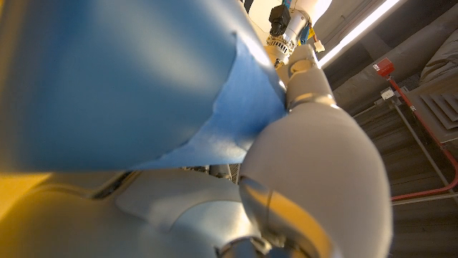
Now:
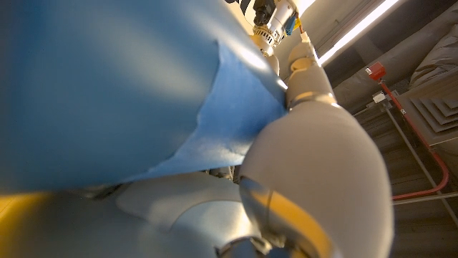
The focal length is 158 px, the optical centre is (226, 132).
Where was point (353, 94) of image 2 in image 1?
[361, 91]
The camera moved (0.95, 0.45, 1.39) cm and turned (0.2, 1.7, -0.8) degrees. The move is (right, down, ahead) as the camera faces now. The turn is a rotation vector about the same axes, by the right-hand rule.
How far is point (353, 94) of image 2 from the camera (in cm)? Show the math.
Same point in image 1: (361, 91)
Lens distortion: small
Without the rotation = (361, 91) rotated by (-0.2, -1.7, 0.8) degrees = (354, 94)
Shift in x = 354 - 353 = 1 px, too small to triangulate
Estimated depth ≈ 232.5 cm
